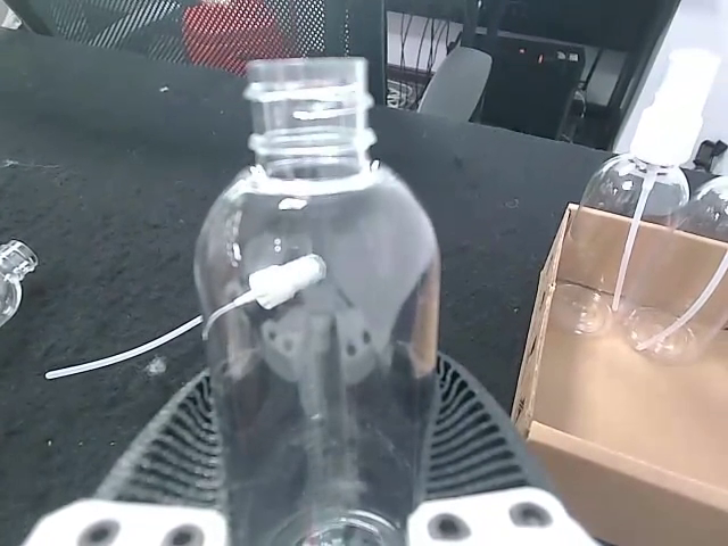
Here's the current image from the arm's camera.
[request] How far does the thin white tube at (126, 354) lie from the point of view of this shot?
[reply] 9.8 inches.
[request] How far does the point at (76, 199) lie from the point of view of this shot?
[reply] 12.9 inches.
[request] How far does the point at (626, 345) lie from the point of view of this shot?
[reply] 10.8 inches.
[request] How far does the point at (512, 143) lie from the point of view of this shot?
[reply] 15.2 inches.
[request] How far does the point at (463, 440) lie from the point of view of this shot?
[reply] 4.9 inches.
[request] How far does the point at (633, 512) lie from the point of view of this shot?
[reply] 7.4 inches.
